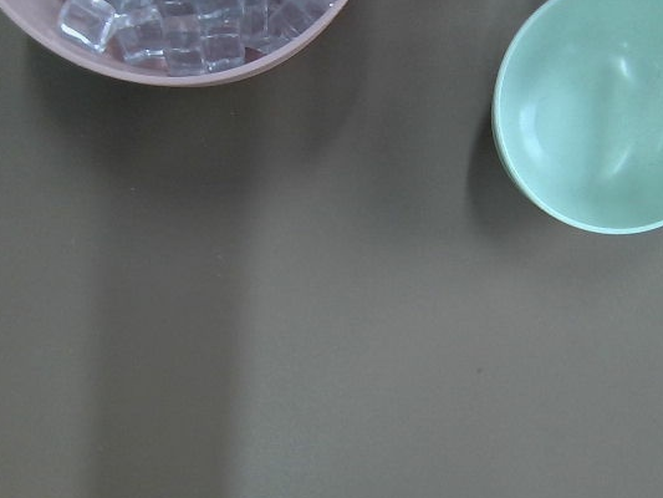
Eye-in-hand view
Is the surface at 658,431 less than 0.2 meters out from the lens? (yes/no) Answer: no
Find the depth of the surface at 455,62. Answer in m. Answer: That's 0.35 meters.
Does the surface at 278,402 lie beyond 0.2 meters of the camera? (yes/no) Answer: yes
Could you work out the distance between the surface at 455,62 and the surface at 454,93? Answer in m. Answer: Around 0.02 meters, point to point.
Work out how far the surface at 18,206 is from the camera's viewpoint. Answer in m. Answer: It's about 0.36 meters away.
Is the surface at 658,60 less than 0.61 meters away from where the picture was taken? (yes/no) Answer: yes
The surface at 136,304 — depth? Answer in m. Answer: Roughly 0.36 meters from the viewpoint.
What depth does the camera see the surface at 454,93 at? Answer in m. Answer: Maybe 0.35 meters.
